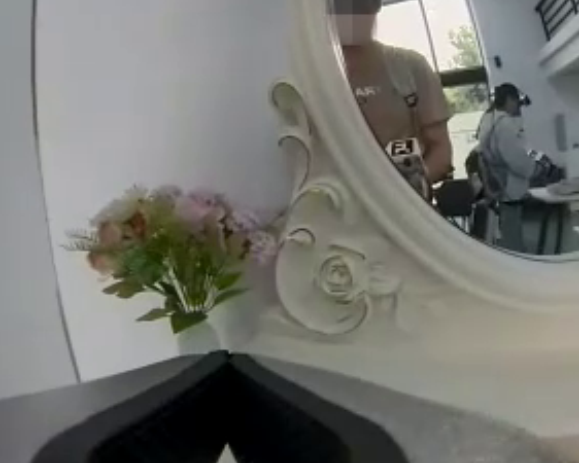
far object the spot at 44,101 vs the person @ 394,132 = The spot at 44,101
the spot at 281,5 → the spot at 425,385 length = 49.0 cm
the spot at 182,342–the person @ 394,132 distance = 36.8 cm
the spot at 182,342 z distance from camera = 39.4 cm
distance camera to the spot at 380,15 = 31.0 cm
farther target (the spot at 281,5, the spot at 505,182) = The spot at 281,5
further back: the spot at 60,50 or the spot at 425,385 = The spot at 60,50
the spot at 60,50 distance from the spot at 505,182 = 86.0 cm
